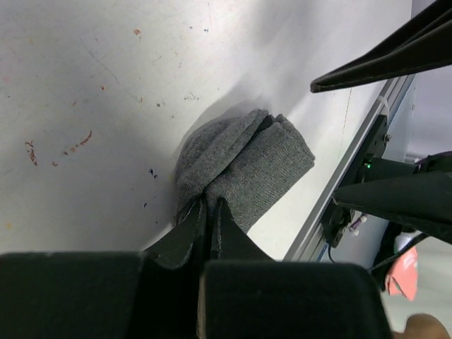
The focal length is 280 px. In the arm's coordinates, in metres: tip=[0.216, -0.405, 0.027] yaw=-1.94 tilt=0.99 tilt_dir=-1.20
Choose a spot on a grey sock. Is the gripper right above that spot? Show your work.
Grey sock: pixel (247, 164)
Where the gripper would land: (193, 196)
Gap right in the picture ~ 0.013 m
Gap up in the picture ~ 0.023 m
Picture right, in the arm's axes = (cos(yaw), sin(yaw)) = (cos(-1.94), sin(-1.94)) = (-0.361, -0.933)
Picture up, in the arm's axes = (-sin(yaw), cos(yaw)) = (0.933, -0.361)
Move = gap right * picture right + gap up * picture up = 0.013 * (-0.361, -0.933) + 0.023 * (0.933, -0.361) = (0.017, -0.020) m
Goal = tip + move = (0.216, -0.405) + (0.017, -0.020) = (0.233, -0.425) m
Distance to move = sqrt(0.017**2 + (-0.020)**2) = 0.026 m
Lined up (within 0.02 m)? 0.026 >= 0.02, so no
